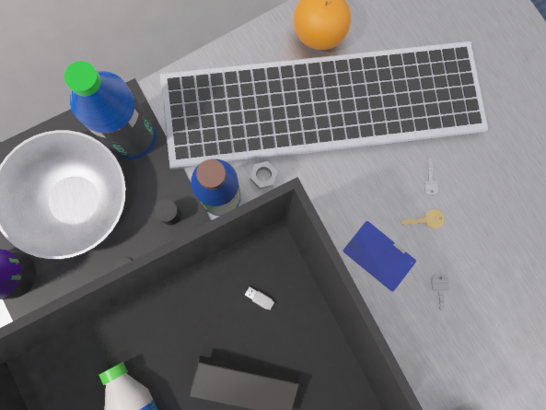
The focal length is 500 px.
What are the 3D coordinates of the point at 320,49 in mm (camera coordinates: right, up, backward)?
(65, 211, -677)

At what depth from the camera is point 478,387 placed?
0.639 m

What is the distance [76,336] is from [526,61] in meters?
0.719

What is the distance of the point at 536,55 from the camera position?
713 mm

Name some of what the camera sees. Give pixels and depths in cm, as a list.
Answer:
- key (428,219): 66.7 cm
- bottle (110,111): 52.0 cm
- USB stick (260,298): 63.7 cm
- card (379,256): 66.0 cm

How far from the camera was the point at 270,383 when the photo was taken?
596 millimetres

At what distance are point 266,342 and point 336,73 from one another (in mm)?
370

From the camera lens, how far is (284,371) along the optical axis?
2.073ft

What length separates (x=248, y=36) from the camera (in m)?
0.703

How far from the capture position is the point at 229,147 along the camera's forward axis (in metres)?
0.658

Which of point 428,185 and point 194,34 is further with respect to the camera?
point 194,34

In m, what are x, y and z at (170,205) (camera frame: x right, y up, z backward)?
(-0.126, -0.001, -0.622)

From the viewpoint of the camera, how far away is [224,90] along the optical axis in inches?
26.36

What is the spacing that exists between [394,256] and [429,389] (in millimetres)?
175

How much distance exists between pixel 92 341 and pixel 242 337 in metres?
0.187

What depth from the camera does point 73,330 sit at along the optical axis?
633 millimetres
